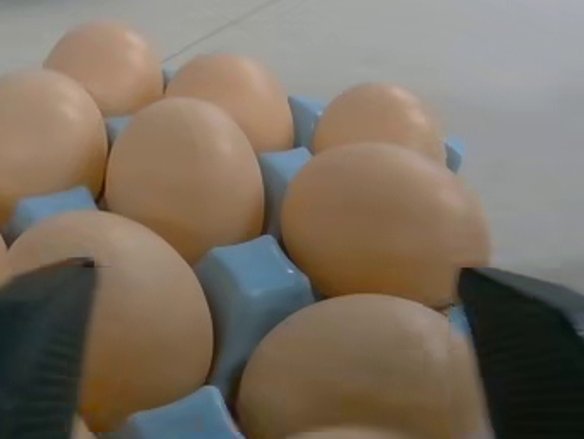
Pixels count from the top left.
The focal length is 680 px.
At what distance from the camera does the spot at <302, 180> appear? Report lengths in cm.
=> Close to 16.5 cm.
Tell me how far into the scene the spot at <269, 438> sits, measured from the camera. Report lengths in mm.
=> I'd estimate 122 mm.
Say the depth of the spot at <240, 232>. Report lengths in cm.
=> The depth is 16.0 cm.
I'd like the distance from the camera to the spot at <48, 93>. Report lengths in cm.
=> Roughly 17.3 cm.
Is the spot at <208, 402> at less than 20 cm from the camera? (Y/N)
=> Y
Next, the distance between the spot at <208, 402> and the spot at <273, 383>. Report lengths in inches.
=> It's about 0.5 in.
